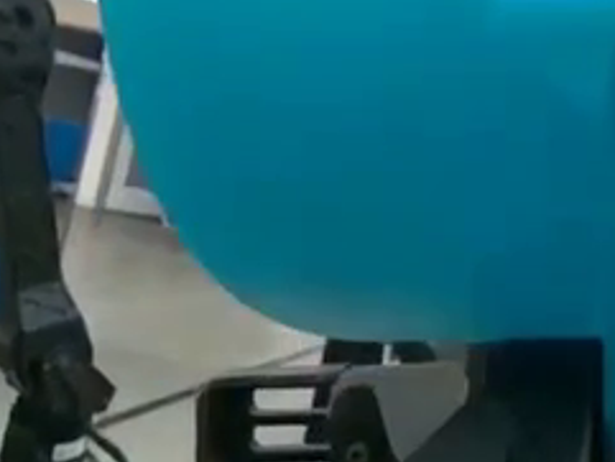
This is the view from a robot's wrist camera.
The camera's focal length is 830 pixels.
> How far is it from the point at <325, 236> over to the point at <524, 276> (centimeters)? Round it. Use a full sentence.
The point at <325, 236> and the point at <524, 276> are 2 cm apart.
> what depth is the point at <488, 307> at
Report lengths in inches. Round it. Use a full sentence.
The point at <488, 307> is at a depth of 3 in.
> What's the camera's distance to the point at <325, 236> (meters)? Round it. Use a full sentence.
Measured from the camera, the point at <325, 236> is 0.08 m away.
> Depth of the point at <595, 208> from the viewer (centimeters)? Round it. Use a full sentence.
The point at <595, 208> lies at roughly 7 cm from the camera.
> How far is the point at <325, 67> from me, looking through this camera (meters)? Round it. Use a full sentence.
The z-distance from the camera to the point at <325, 67> is 0.07 m.
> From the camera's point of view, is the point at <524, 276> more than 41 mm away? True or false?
True.
